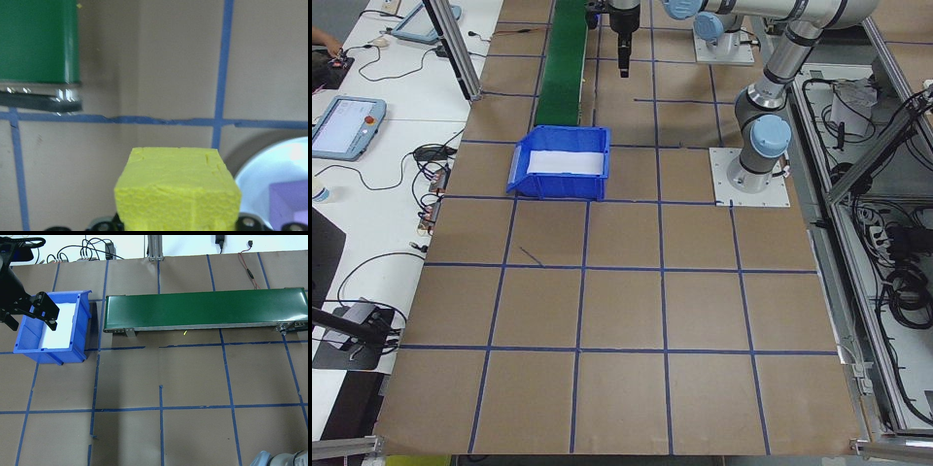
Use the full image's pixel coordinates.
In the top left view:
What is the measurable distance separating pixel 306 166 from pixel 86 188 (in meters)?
0.276

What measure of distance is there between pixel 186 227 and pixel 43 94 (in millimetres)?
172

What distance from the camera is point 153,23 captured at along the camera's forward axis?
0.821ft

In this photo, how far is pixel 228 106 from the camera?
0.272 m

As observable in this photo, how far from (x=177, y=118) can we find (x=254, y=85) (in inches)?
3.79

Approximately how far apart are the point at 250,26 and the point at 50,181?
0.301m

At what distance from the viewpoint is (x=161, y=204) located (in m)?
0.108

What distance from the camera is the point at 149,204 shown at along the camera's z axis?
108 mm

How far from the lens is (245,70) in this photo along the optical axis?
261 millimetres

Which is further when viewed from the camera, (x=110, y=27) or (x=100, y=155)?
(x=100, y=155)

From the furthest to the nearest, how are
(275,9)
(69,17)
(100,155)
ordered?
(100,155), (275,9), (69,17)

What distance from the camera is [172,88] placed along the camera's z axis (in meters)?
0.267

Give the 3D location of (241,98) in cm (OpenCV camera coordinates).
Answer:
(10.2, -1.9, 26.9)

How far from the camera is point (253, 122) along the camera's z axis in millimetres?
276

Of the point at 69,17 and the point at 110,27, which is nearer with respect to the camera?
the point at 69,17

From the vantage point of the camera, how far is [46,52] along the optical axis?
19.6cm

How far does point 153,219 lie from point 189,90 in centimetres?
18.0

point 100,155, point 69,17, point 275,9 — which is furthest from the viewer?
point 100,155

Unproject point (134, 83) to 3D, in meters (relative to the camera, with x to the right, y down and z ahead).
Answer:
(-0.022, -0.036, 0.266)

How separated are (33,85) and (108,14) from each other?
10.8 centimetres

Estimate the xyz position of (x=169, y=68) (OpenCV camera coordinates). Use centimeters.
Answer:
(1.8, -5.3, 26.2)

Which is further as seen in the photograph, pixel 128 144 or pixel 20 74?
pixel 128 144

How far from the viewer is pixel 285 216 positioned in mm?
254
